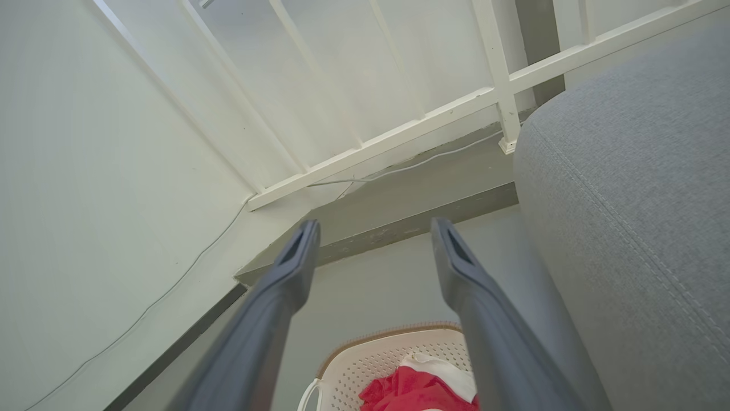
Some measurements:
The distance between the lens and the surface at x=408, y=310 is 24 inches.
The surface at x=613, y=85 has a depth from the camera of 12 inches.
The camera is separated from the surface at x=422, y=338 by 17 inches.
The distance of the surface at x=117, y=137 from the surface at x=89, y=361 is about 26 inches.
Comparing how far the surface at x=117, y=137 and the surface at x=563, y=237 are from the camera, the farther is the surface at x=117, y=137.
